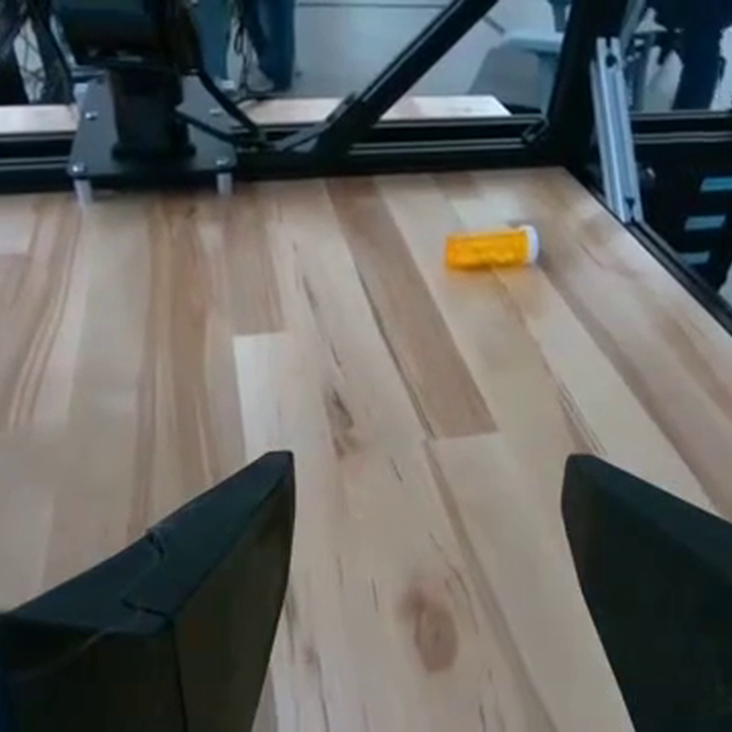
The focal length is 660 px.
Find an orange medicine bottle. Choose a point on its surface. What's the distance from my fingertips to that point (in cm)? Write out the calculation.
Where the fingertips would meet: pixel (443, 487), depth ≈ 11.0 cm
Orange medicine bottle: pixel (507, 247), depth ≈ 46.2 cm
Forward = object depth − fingertip depth = 46.2 − 11.0 = 35.2 cm
Right of the fingertips ≈ 7.7 cm
Down from the fingertips ≈ -10.6 cm
Distance = √(forward² + right² + down²) = √(35.2² + 7.7² + (-10.6)²) = 37.6 cm
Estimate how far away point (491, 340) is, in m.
0.41
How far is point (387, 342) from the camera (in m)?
0.40
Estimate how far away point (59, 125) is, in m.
0.59
